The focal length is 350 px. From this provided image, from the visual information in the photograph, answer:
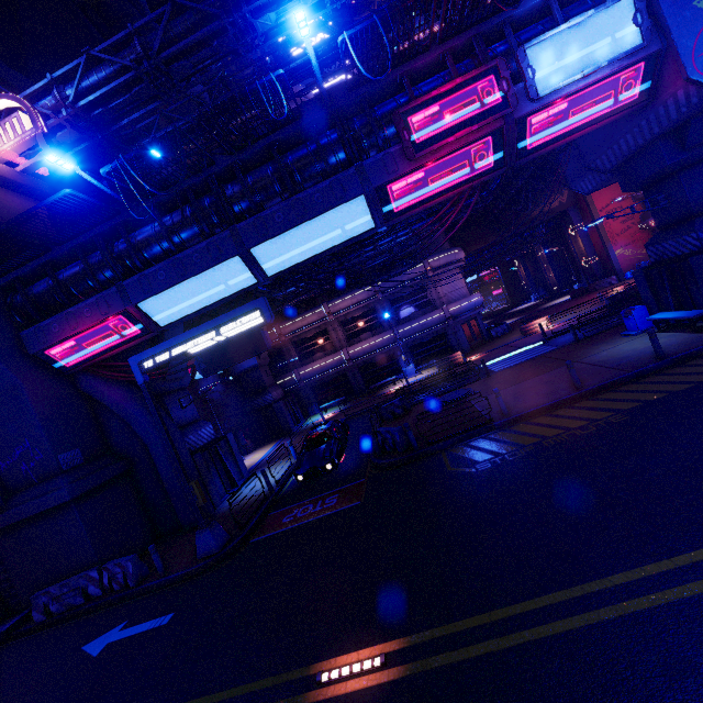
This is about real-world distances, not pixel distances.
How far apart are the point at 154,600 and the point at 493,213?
36.7 metres

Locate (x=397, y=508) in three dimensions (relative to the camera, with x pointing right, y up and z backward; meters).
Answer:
(1.32, -4.53, -10.17)

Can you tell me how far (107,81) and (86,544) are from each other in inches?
857

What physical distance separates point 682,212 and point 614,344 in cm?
575

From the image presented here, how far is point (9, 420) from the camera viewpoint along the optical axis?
541 inches

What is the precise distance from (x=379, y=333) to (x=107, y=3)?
40898 mm

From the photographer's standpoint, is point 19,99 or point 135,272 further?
point 19,99

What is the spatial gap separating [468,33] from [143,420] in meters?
19.0

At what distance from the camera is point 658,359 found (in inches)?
485

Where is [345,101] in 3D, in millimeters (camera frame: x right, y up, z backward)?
(-204, 8442, -11875)

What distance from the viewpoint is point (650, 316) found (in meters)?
15.2

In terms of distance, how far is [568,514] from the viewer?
7066 mm

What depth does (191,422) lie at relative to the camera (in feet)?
62.6

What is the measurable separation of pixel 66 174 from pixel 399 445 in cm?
2828

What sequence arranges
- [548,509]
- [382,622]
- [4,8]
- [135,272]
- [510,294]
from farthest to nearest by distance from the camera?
[510,294]
[4,8]
[135,272]
[548,509]
[382,622]

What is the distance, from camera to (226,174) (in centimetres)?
1314

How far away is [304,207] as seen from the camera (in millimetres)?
12445

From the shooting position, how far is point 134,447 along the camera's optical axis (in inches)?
627

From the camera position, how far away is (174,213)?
13.3 m

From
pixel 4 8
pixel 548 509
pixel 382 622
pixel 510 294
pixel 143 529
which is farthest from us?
pixel 510 294

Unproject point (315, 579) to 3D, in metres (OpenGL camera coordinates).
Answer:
(-0.86, -5.48, -8.45)

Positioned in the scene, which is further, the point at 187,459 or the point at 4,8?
the point at 4,8

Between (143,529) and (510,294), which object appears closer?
(143,529)
